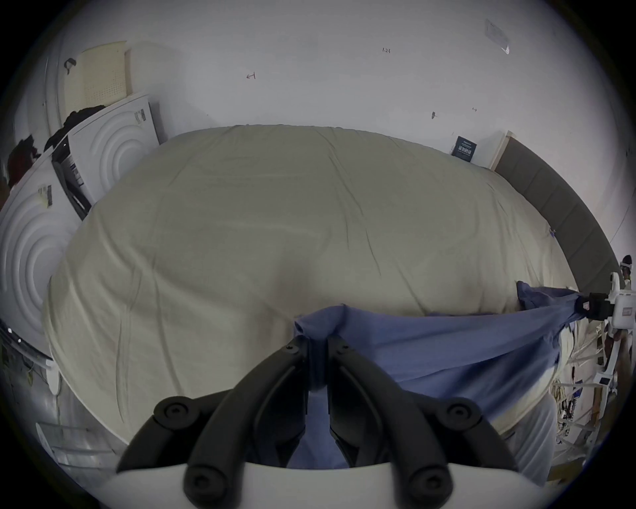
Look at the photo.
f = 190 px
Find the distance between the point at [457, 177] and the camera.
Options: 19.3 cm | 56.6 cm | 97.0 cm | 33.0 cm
56.6 cm

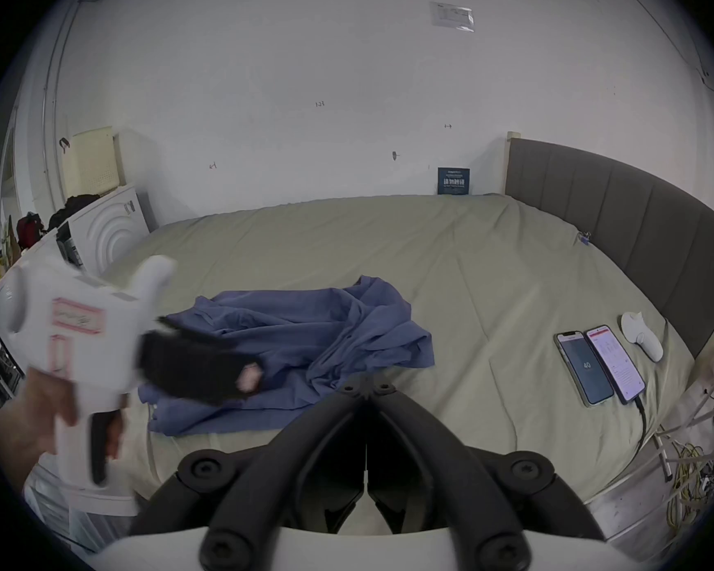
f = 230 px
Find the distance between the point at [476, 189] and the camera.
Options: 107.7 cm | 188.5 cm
107.7 cm

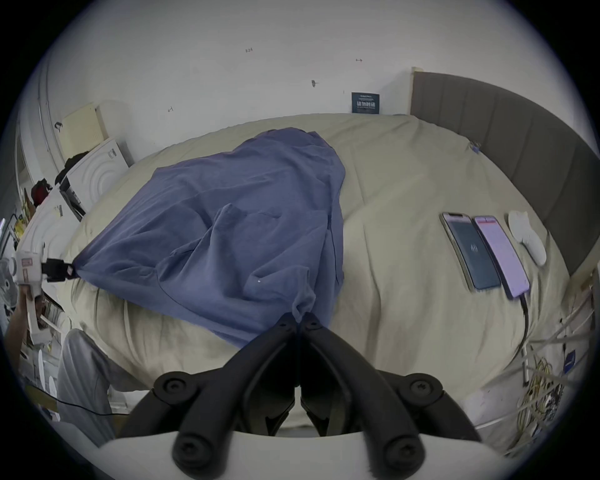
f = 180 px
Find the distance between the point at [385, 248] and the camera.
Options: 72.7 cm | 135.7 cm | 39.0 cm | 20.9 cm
20.9 cm

